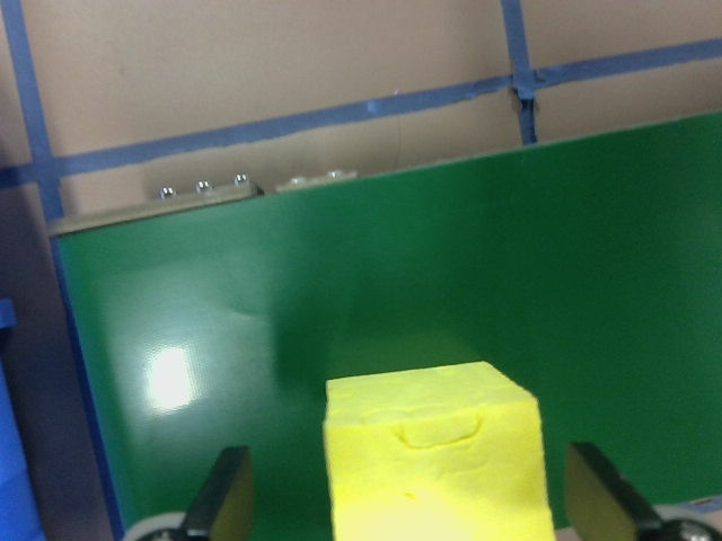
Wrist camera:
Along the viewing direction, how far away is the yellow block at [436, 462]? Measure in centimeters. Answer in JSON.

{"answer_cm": 14.6}

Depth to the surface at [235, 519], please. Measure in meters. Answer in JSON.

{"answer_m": 0.125}

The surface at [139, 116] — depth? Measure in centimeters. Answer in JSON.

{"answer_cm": 25.8}

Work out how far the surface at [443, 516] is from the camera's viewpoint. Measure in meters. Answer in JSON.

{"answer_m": 0.145}

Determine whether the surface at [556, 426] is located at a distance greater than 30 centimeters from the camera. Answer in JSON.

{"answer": false}

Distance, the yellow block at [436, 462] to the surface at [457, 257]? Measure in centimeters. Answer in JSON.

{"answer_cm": 7.8}

